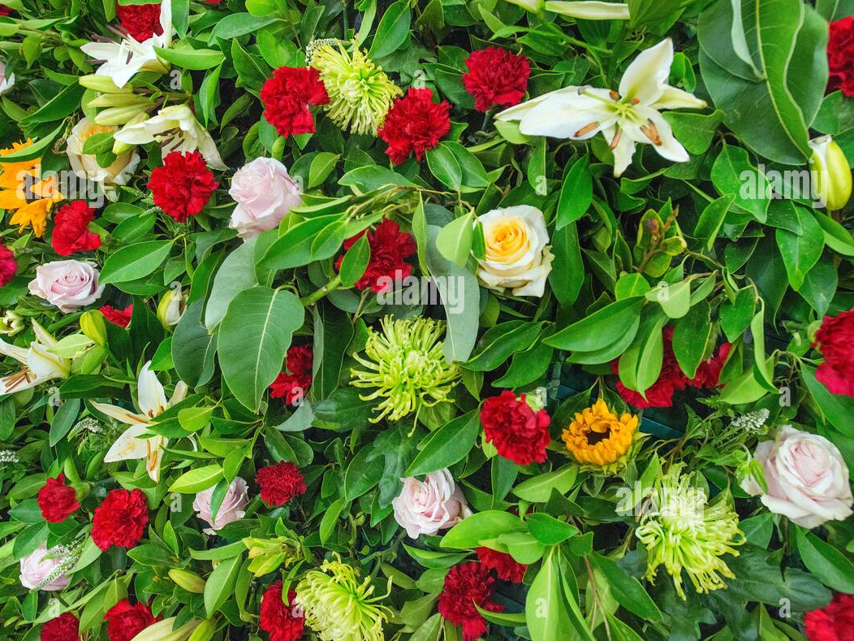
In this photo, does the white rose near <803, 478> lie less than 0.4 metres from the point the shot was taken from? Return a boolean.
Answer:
False
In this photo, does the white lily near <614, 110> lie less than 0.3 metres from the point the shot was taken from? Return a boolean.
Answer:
False
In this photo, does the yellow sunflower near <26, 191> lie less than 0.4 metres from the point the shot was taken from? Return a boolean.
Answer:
False
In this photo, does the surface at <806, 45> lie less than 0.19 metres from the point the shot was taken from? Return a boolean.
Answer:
False
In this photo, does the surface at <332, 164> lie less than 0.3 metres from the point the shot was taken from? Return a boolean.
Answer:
False
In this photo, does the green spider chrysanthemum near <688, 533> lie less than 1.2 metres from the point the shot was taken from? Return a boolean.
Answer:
True
